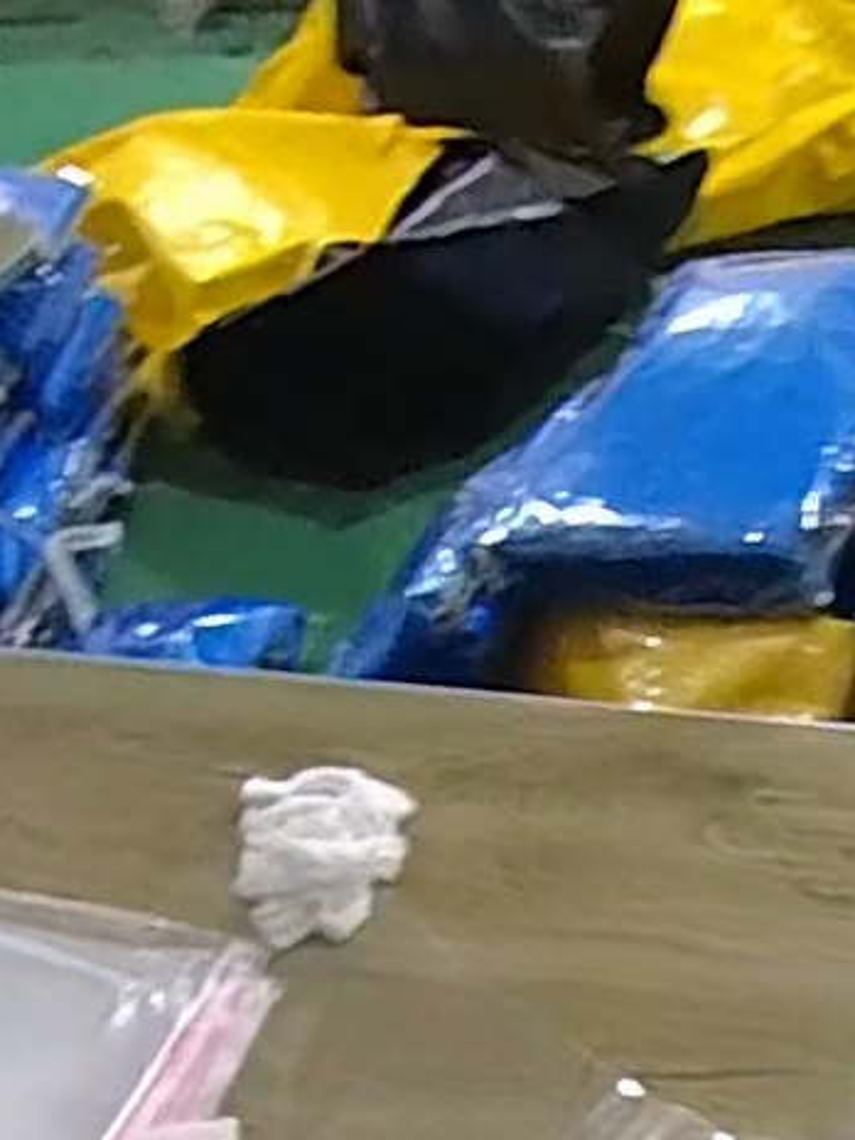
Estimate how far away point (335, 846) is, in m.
0.656
